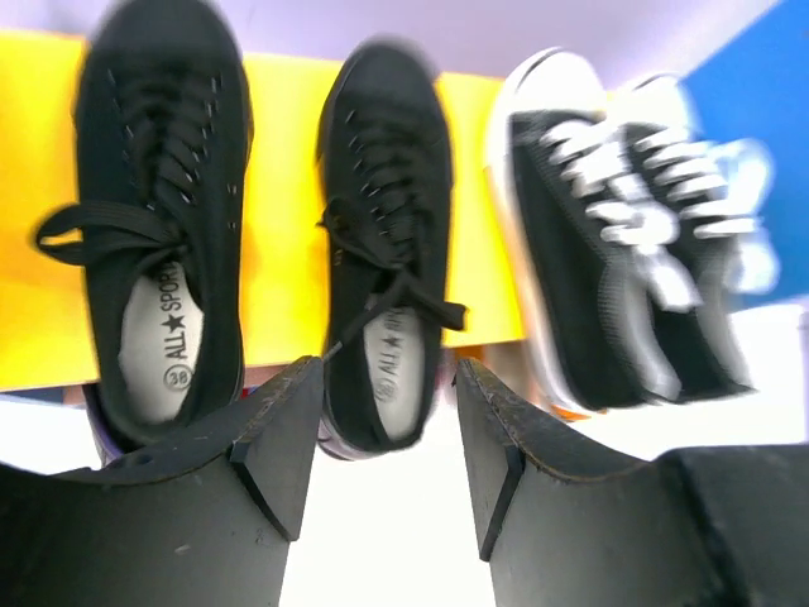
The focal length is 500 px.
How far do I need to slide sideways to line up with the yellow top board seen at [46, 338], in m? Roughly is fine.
0.17 m left
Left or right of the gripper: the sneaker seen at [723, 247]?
Right
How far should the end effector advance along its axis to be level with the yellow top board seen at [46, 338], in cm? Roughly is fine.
6 cm
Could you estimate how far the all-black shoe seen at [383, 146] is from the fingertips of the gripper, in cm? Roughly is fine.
17 cm
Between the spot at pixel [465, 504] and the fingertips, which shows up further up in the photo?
The fingertips
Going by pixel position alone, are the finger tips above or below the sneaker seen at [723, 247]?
Below
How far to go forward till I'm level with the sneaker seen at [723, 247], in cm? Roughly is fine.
14 cm
